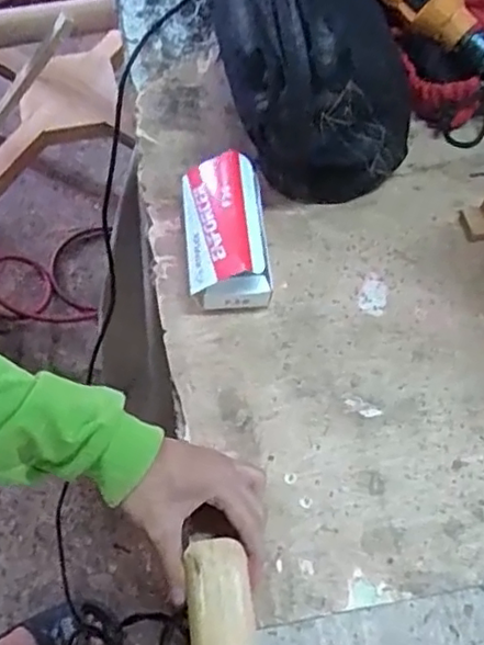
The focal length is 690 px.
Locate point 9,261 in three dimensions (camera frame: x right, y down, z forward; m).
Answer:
(-0.515, -0.135, 1.513)

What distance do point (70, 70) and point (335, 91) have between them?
889 mm

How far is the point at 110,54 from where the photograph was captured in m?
1.33

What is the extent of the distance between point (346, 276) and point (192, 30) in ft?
1.20

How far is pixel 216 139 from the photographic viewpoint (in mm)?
704

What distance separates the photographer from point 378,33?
71.0 cm

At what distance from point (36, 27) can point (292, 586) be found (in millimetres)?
778

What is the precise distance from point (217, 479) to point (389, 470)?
0.15 metres

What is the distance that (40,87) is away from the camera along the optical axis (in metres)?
1.33

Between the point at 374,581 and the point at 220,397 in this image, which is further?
the point at 220,397

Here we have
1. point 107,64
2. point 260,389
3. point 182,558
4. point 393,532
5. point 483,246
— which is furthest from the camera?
point 107,64

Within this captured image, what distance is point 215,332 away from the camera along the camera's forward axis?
614 mm

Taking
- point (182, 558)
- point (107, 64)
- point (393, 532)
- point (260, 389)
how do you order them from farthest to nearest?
point (107, 64), point (260, 389), point (393, 532), point (182, 558)

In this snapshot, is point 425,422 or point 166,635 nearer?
point 425,422

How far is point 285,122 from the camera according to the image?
0.58m

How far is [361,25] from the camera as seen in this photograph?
69.5 cm

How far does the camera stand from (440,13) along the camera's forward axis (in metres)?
0.70

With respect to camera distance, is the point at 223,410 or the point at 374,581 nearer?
the point at 374,581

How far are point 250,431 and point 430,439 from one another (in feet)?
0.50

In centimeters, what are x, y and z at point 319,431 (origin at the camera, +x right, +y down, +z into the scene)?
(6.6, 9.2, 57.9)

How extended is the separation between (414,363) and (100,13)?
628 millimetres

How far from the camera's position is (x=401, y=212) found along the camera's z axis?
0.68m

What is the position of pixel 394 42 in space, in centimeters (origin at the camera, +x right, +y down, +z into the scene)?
(16.2, -29.7, 73.4)
